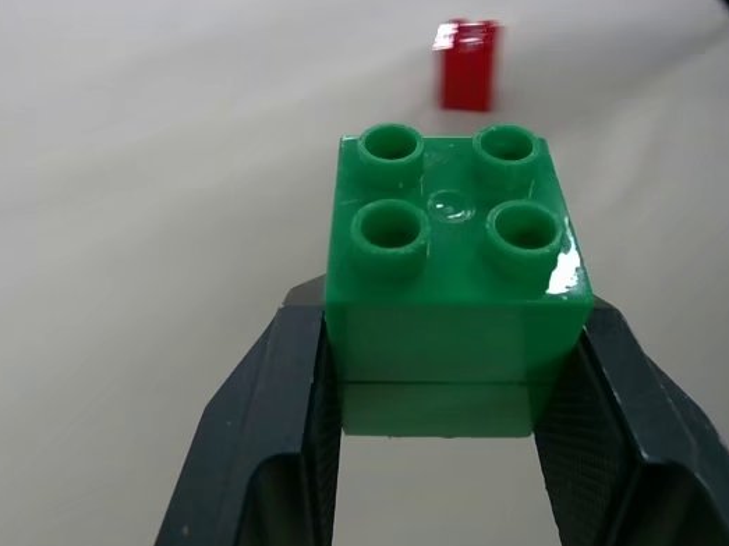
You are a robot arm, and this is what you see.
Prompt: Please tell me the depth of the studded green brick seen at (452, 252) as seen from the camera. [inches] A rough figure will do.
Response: 3 inches

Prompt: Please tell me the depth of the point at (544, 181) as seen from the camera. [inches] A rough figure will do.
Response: 3 inches

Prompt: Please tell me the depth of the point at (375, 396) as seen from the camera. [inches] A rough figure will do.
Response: 3 inches

